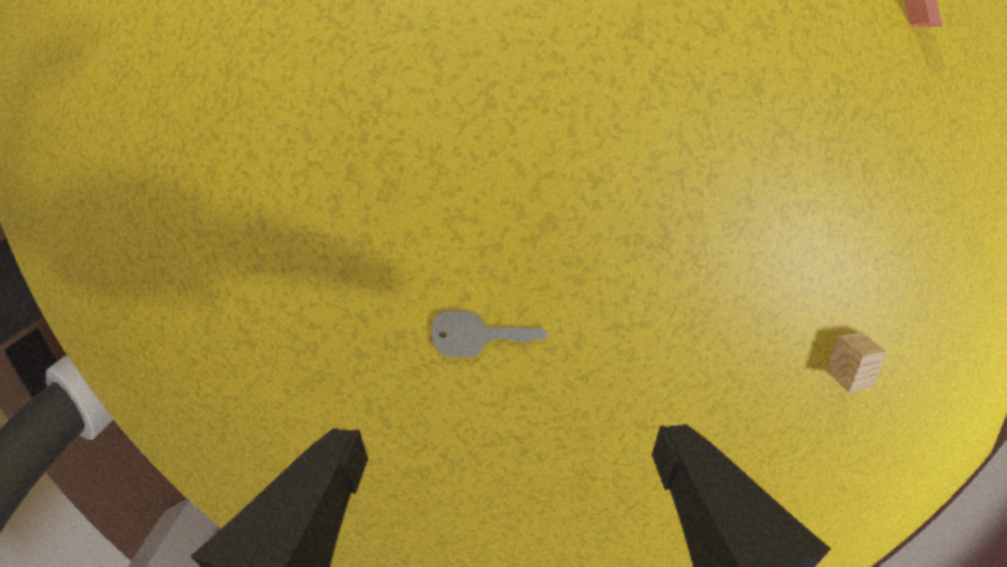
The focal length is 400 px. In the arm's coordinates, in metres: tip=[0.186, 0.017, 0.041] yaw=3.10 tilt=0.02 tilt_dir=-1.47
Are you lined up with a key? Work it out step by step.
Key: at (474, 333)
Where the gripper would land: (508, 329)
Error right in the image ≈ -0.018 m
Error up in the image ≈ -0.002 m
Image right, in the arm's axes = (cos(yaw), sin(yaw)) = (cos(3.10), sin(3.10)) = (-0.999, 0.042)
Image up, in the arm's axes = (-sin(yaw), cos(yaw)) = (-0.042, -0.999)
Move = error right · image right + error up · image up = -0.018 · (-0.999, 0.042) + (-0.002) · (-0.042, -0.999) = (0.018, 0.001) m
Goal = tip + move = (0.186, 0.017) + (0.018, 0.001) = (0.204, 0.018) m
Distance to move = √(0.018² + 0.001²) = 0.018 m
Lined up (within 0.02 m)? 0.018 < 0.02, so yes
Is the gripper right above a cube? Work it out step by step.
Cube: at (856, 361)
Where the gripper would land: (508, 329)
Error right in the image ≈ 0.226 m
Error up in the image ≈ -0.024 m
Image right, in the arm's axes = (cos(yaw), sin(yaw)) = (cos(3.10), sin(3.10)) = (-0.999, 0.042)
Image up, in the arm's axes = (-sin(yaw), cos(yaw)) = (-0.042, -0.999)
Move = error right · image right + error up · image up = 0.226 · (-0.999, 0.042) + (-0.024) · (-0.042, -0.999) = (-0.225, 0.033) m
Goal = tip + move = (0.186, 0.017) + (-0.225, 0.033) = (-0.039, 0.050) m
Distance to move = √((-0.225)² + 0.033²) = 0.227 m
Lined up (within 0.02 m)? 0.227 ≥ 0.02, so no
